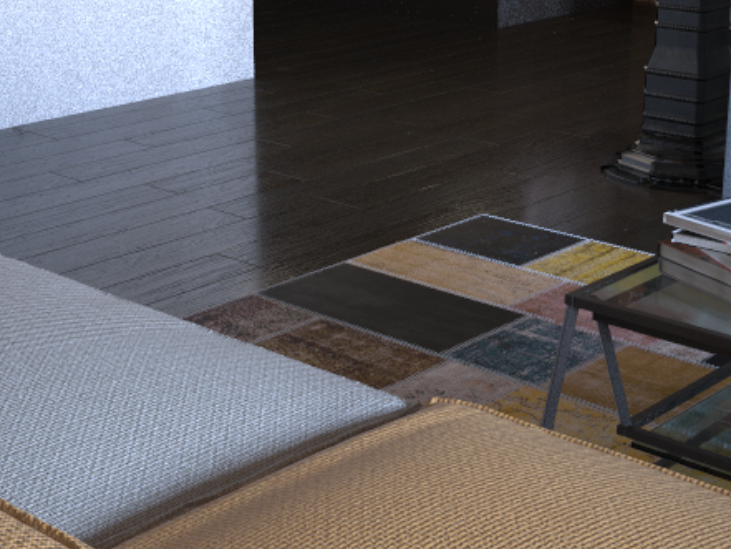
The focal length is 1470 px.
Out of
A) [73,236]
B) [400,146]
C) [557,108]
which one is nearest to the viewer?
[73,236]

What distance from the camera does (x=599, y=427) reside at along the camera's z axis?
2516 millimetres

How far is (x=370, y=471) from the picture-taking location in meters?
1.47

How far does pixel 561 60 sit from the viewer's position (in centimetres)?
576

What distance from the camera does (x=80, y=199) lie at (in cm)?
386

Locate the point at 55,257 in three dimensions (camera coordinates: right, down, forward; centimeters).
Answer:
(-72, -4, 339)

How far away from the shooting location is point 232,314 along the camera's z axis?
3.02 metres

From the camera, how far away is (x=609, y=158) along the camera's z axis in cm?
425

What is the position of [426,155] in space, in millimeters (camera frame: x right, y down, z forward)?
(179, -352, 4322)

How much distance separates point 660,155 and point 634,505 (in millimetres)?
2732

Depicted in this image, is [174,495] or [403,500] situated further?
[174,495]

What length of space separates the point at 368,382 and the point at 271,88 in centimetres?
272

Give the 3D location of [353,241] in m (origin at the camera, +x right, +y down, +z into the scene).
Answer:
(-0.03, -0.08, 3.52)

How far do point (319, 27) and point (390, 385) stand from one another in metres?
4.08

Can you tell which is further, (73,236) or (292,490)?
(73,236)

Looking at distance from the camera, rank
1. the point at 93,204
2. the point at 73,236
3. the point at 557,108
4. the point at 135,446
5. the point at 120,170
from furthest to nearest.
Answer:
the point at 557,108 > the point at 120,170 > the point at 93,204 > the point at 73,236 > the point at 135,446

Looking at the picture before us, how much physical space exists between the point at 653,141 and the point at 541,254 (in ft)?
2.80

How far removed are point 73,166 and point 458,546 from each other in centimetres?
308

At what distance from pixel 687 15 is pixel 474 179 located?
72 centimetres

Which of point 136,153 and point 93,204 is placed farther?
point 136,153

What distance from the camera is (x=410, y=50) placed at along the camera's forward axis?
19.6 feet

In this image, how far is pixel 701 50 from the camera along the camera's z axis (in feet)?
13.0

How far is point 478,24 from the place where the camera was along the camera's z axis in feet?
21.6
